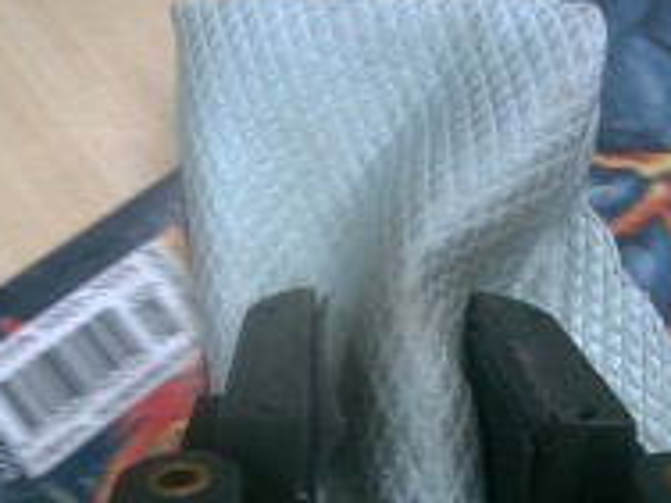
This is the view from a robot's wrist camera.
In this photo, of the surface at [533, 215] and the surface at [98, 87], the one closer to the camera is the surface at [533, 215].
In this photo, of the surface at [133, 258] and the folded white cloth at pixel [405, 197], the one closer to the camera is the folded white cloth at pixel [405, 197].
In this photo, of the surface at [458, 62] and the surface at [629, 437], the one closer to the camera is the surface at [629, 437].
The camera is separated from the surface at [462, 312] by 9 cm.
The surface at [629, 437] and the surface at [458, 62] are 5 cm apart.
Seen from the camera, the surface at [244, 87] lies at a depth of 11 cm.
The estimated distance from the surface at [244, 87] to the surface at [533, 215] is 4 cm.
